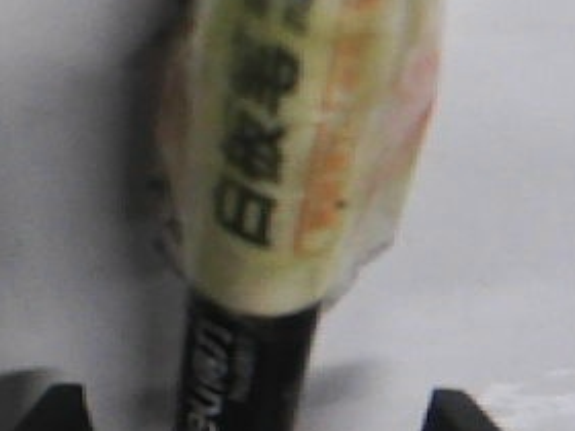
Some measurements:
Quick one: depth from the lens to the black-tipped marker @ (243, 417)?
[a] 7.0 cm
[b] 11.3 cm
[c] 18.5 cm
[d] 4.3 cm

b

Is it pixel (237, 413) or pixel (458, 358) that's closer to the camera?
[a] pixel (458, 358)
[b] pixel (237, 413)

b

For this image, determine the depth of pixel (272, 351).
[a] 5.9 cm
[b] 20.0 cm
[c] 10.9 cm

c

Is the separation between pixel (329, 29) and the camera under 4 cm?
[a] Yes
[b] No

b

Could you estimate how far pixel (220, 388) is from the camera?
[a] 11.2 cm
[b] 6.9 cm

a

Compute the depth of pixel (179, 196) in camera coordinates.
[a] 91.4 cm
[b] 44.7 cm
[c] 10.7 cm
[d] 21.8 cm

c

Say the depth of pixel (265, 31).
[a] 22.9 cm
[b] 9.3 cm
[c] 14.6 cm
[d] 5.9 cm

b

